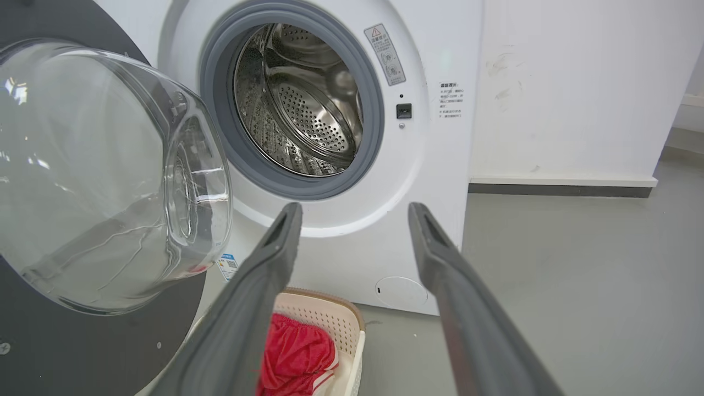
(1) Is the spot at pixel (542, 79) less than 0.3 m out from the lens? Answer yes or no.
Solution: No
(2) farther from camera: the spot at pixel (524, 172) than the white wall at (550, 82)? Answer yes or no.
Solution: Yes
(3) Estimate how far from the lens the spot at pixel (607, 227) is. Answer in m. Use a full sentence.
Solution: The distance between the lens and the spot at pixel (607, 227) is 0.807 m.
